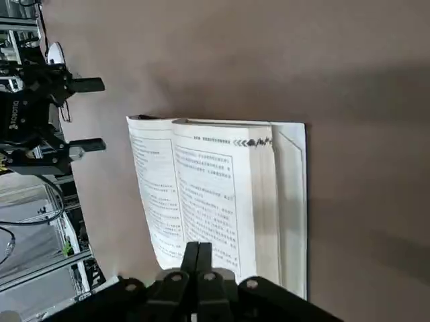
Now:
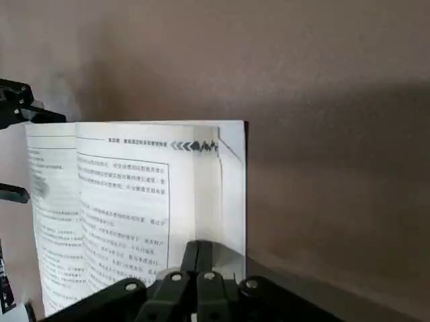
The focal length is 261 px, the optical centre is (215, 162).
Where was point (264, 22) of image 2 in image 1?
[303, 59]
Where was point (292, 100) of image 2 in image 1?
[326, 108]
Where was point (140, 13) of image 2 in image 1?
[210, 49]
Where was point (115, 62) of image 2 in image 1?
[191, 84]
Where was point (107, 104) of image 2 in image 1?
[186, 114]
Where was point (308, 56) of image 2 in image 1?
[334, 81]
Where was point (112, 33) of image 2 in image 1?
[188, 62]
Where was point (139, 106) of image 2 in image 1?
[214, 115]
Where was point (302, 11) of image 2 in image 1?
[328, 53]
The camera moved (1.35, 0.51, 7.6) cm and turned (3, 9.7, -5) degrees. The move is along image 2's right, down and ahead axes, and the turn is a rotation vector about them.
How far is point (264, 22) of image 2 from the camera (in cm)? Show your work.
Match in image 1: (303, 59)
Lens distortion: small
Corrected for the turn = (303, 59) rotated by (-3, -9.7, 5) degrees = (262, 84)
Parallax in y = 84 - 22 = 62 px
Pixels from centre = 84 - 162 = -78 px
Depth = (focal length × move down - pixels from centre × move ahead) / parallax = (261 × 0.51 - (-78) × 7.6) / 62 = (133.11 - (-592.8)) / 62 = 725.91 / 62 = 11.7 cm
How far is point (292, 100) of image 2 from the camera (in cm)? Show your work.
Match in image 1: (326, 108)
Lens distortion: small
Corrected for the turn = (326, 108) rotated by (-3, -9.7, 5) degrees = (280, 132)
Parallax in y = 132 - 100 = 32 px
Pixels from centre = 132 - 162 = -30 px
Depth = (focal length × move down - pixels from centre × move ahead) / parallax = (261 × 0.51 - (-30) × 7.6) / 32 = (133.11 - (-228)) / 32 = 361.11 / 32 = 11.3 cm
